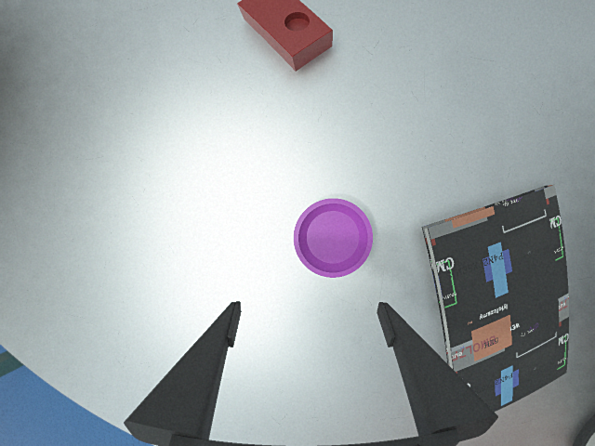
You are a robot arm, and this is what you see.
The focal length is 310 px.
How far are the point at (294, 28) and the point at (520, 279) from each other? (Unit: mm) 289 mm
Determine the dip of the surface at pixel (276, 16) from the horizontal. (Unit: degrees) 0 degrees
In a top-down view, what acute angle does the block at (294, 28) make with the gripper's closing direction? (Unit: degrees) 51 degrees
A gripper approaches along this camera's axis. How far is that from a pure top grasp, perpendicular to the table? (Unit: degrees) 6 degrees
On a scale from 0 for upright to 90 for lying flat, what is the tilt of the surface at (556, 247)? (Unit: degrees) 90 degrees
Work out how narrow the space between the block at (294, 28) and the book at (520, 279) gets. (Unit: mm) 168 mm
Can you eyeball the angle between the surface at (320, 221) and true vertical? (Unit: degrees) 89 degrees
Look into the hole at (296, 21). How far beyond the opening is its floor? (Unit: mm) 10 mm
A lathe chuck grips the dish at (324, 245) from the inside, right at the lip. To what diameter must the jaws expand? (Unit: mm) 53 mm
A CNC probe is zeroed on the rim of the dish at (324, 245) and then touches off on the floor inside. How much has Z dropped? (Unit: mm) 9 mm
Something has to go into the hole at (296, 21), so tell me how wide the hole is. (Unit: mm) 21 mm
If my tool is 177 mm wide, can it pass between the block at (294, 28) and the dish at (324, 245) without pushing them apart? No
